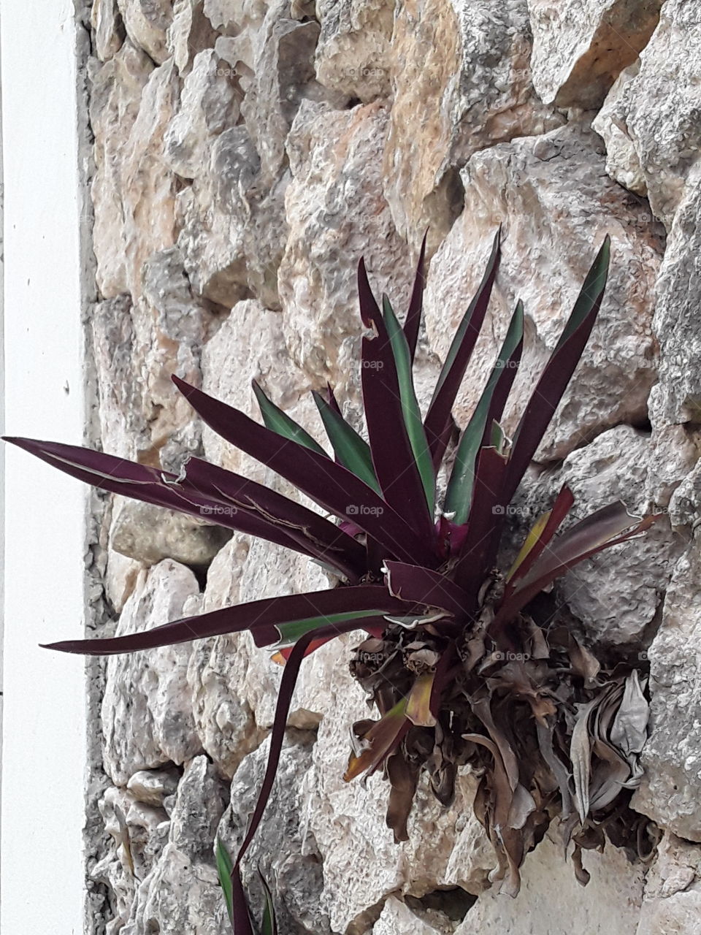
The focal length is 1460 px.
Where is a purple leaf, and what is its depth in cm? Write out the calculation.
Pixel: (249, 621)
Endpoints: (44, 646), (406, 604)
Apparent size = √((406 - 44)² + (646 - 604)²) = 364 px
Actual size ≈ 26.4 cm
Depth = focal length · actual size / apparent size = 1460 · 26.4 / 364 = 105.9 cm
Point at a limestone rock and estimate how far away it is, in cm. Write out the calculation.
Pixel: (551, 280)
Endpoints: (521, 140), (585, 440)
Apparent size = √((585 - 521)² + (440 - 140)²) = 307 px
Actual size ≈ 24.8 cm
Depth = focal length · actual size / apparent size = 1460 · 24.8 / 307 = 117.9 cm
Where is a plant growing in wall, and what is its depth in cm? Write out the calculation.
Pixel: (423, 587)
Endpoints: (316, 397), (585, 879)
Apparent size = √((585 - 316)² + (879 - 397)²) = 552 px
Actual size ≈ 40.9 cm
Depth = focal length · actual size / apparent size = 1460 · 40.9 / 552 = 108.2 cm
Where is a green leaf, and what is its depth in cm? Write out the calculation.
Pixel: (480, 423)
Endpoints: (454, 520), (521, 303)
Apparent size = √((521 - 454)² + (520 - 303)²) = 227 px
Actual size ≈ 17.9 cm
Depth = focal length · actual size / apparent size = 1460 · 17.9 / 227 = 115.1 cm
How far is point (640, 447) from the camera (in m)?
1.092
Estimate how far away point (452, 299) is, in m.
1.287
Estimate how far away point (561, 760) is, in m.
1.047
